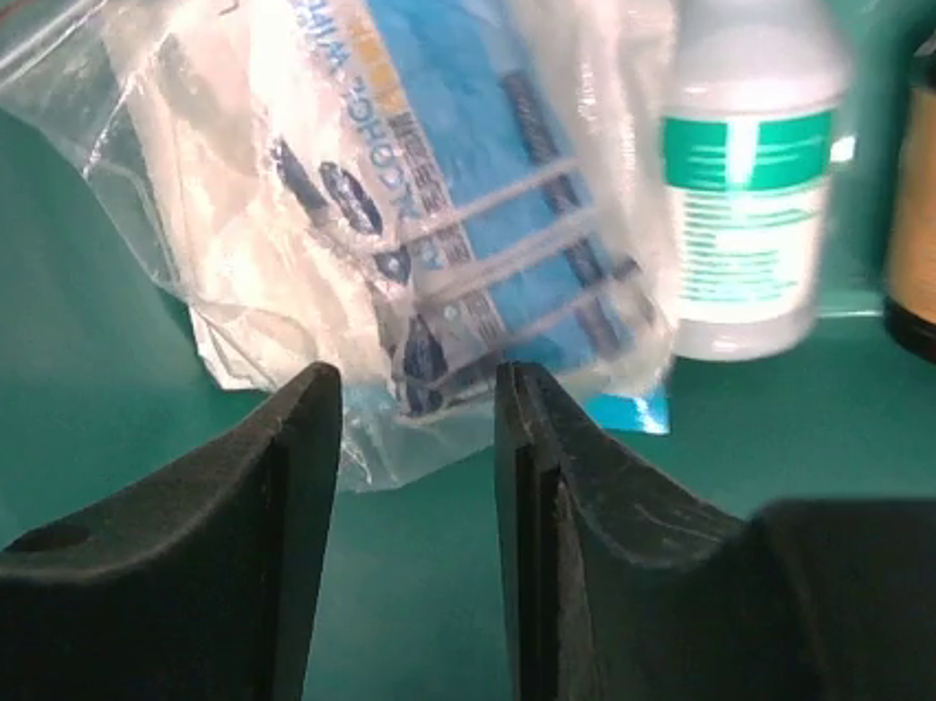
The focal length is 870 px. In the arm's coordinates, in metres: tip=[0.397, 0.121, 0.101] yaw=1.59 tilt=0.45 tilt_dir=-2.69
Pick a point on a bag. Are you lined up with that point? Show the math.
Bag: pixel (396, 115)
Spot straight below the gripper: (428, 344)
Offset right in the image ≈ -0.006 m
Offset up in the image ≈ 0.041 m
Image right, in the arm's axes = (cos(yaw), sin(yaw)) = (cos(1.59), sin(1.59)) = (-0.019, 1.000)
Image up, in the arm's axes = (-sin(yaw), cos(yaw)) = (-1.000, -0.019)
Move = offset right × image right + offset up × image up = -0.006 × (-0.019, 1.000) + 0.041 × (-1.000, -0.019) = (-0.041, -0.007) m
Goal = tip + move = (0.397, 0.121) + (-0.041, -0.007) = (0.356, 0.114) m
Length of the move = √((-0.041)² + (-0.007)²) = 0.042 m
Lined up (within 0.02 m)? 0.042 ≥ 0.02, so no
